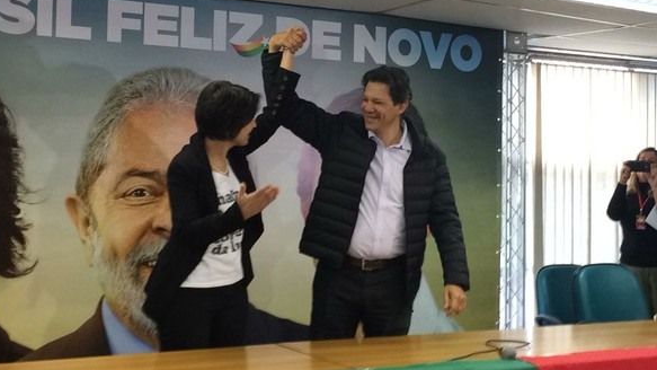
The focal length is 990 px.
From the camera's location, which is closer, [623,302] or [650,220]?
[623,302]

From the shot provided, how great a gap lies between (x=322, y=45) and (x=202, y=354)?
3.06 m

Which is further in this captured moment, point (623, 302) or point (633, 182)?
point (633, 182)

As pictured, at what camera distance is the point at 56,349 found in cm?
537

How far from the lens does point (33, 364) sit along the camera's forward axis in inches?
120

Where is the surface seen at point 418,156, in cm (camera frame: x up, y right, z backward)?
(14, 44, -483)

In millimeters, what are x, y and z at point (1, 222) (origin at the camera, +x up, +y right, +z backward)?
(-196, -1708, -5220)

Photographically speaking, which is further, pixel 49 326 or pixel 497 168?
pixel 497 168

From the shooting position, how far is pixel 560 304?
5398 mm

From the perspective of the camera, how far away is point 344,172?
4.79 meters

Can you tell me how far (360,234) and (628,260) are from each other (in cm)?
273

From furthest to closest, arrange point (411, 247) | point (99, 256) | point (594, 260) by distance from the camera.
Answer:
1. point (594, 260)
2. point (99, 256)
3. point (411, 247)

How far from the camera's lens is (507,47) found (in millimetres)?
6718

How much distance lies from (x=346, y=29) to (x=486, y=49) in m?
1.08

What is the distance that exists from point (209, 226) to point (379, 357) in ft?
4.88

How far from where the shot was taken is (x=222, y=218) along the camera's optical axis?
4.66m

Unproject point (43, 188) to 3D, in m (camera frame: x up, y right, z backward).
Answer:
(-0.02, -1.52, -5.31)

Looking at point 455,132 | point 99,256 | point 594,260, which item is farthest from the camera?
point 594,260

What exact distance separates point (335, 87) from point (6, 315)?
7.55 feet

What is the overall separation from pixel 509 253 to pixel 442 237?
88.9 inches

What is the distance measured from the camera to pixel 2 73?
519cm

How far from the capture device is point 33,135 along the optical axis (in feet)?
17.3

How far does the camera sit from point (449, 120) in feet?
21.2
